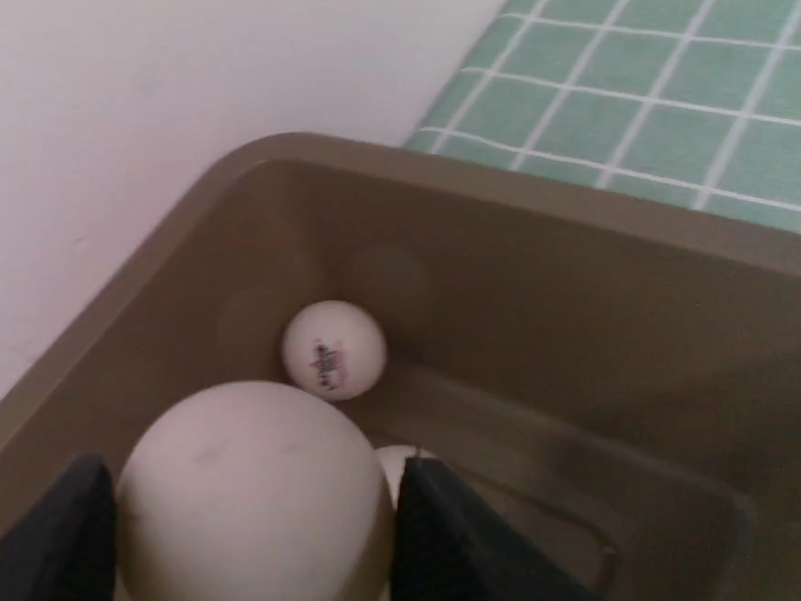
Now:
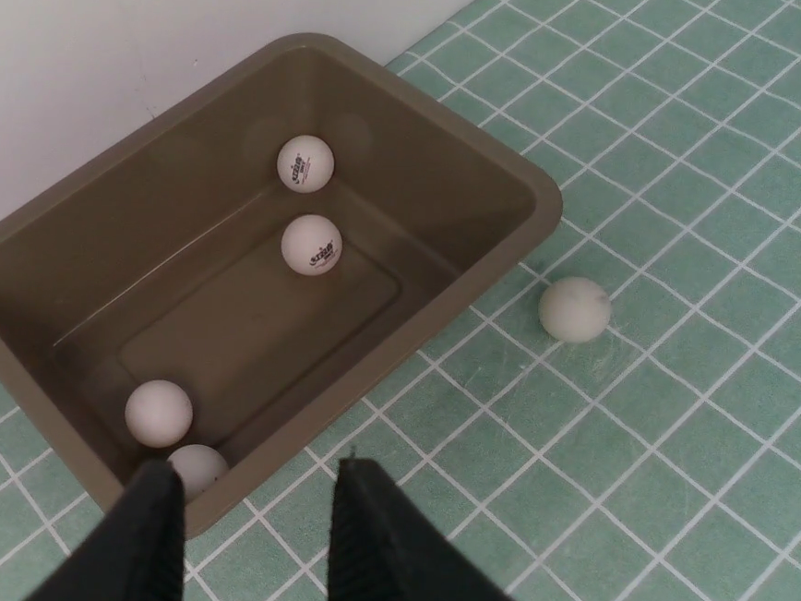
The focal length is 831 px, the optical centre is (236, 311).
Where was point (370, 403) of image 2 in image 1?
out of view
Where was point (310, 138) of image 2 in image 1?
[328, 306]
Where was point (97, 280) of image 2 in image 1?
out of view
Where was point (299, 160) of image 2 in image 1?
[322, 350]
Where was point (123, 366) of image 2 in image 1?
out of view
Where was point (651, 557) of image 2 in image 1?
out of view
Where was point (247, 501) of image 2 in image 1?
out of view
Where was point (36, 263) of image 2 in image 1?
out of view
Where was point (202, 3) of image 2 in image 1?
[51, 138]
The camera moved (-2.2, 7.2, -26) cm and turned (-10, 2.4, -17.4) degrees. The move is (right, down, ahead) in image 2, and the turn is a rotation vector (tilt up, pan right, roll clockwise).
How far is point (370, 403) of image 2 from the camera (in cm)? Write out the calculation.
Same point in image 1: out of view, so can't triangulate
Estimated depth ≈ 51.4 cm
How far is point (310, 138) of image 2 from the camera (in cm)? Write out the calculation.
Same point in image 1: (328, 306)
Lens distortion: small
Without the rotation = (328, 306) rotated by (10, -2.4, 17.4) degrees = (314, 185)
Parallax in y = 185 - 138 = 47 px
Pixels from centre = 185 - 311 = -126 px
Depth = (focal length × move down - pixels from centre × move ahead) / parallax = (831 × 7.2 - (-126) × (-26)) / 47 = (5983.2 - 3276) / 47 = 2707.2 / 47 = 57.6 cm
